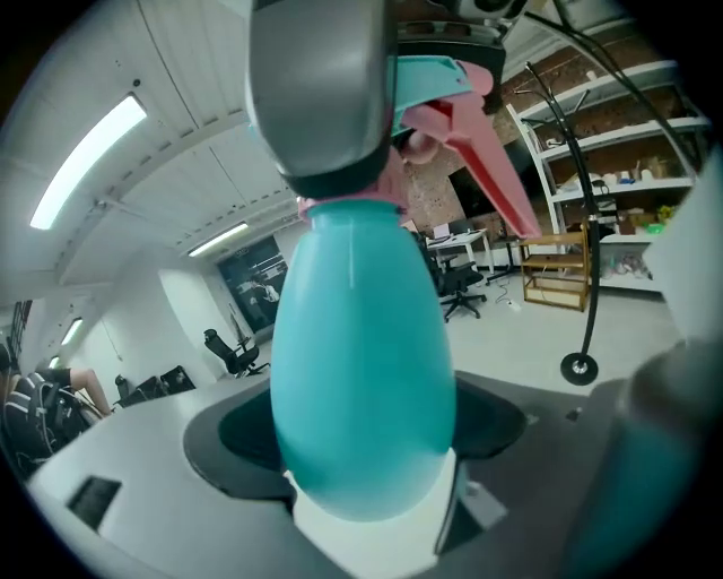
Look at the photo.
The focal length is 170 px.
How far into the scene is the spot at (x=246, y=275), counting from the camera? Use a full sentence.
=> From where the picture was taken, the spot at (x=246, y=275) is about 4.44 m away.
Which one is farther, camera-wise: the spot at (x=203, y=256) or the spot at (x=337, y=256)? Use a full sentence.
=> Between the spot at (x=203, y=256) and the spot at (x=337, y=256), the object deeper in the scene is the spot at (x=203, y=256).
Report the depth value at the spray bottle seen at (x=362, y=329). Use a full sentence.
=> The estimated depth of the spray bottle seen at (x=362, y=329) from the camera is 0.06 m.
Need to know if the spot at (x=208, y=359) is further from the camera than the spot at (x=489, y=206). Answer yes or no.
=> Yes
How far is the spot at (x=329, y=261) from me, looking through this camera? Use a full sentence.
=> In this image, the depth of the spot at (x=329, y=261) is roughly 0.06 m.
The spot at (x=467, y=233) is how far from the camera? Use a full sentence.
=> The distance from the camera to the spot at (x=467, y=233) comes out to 2.66 m.
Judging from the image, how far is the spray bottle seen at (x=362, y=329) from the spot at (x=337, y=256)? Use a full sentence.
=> In the real scene, the spray bottle seen at (x=362, y=329) and the spot at (x=337, y=256) are separated by 0.03 m, point to point.
